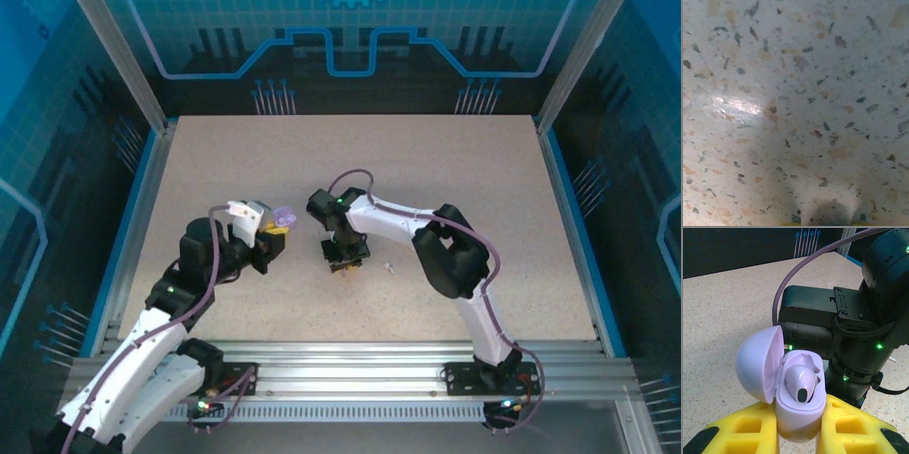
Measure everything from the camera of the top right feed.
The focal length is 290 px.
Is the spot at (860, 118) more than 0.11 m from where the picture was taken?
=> no
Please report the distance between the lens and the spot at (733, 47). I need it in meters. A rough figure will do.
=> 0.07
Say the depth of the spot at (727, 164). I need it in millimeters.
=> 85
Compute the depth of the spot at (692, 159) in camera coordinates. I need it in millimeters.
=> 86
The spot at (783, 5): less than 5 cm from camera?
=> no
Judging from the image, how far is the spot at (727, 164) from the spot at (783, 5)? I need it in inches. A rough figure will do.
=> 2
